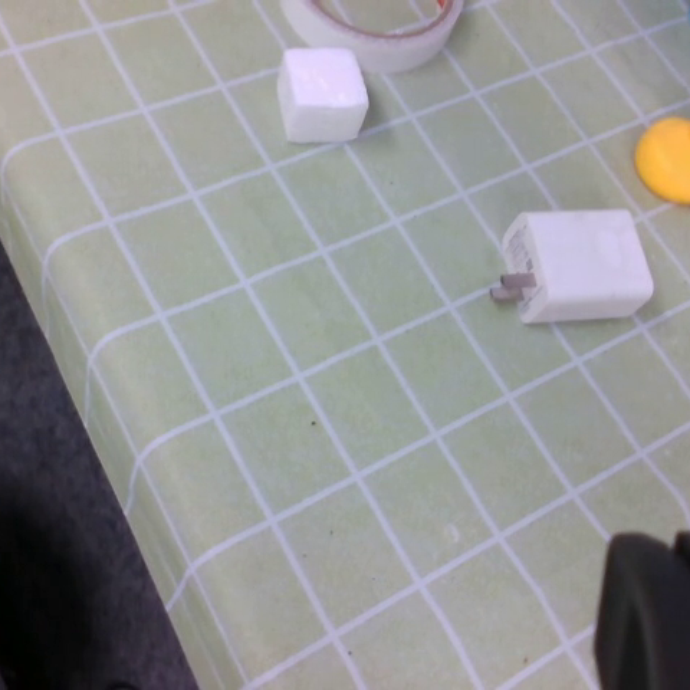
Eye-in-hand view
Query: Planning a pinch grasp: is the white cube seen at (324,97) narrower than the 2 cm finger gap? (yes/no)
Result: No
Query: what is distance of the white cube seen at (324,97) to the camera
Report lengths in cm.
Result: 38.0
